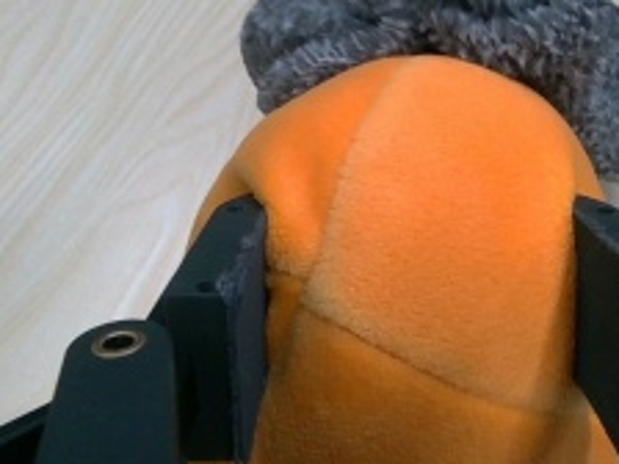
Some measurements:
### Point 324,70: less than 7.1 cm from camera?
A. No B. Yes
A. No

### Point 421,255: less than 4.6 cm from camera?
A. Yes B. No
B. No

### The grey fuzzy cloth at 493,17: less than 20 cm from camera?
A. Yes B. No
A. Yes

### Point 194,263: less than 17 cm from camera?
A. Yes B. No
A. Yes

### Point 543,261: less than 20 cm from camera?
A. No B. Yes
B. Yes

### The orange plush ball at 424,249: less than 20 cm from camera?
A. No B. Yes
B. Yes

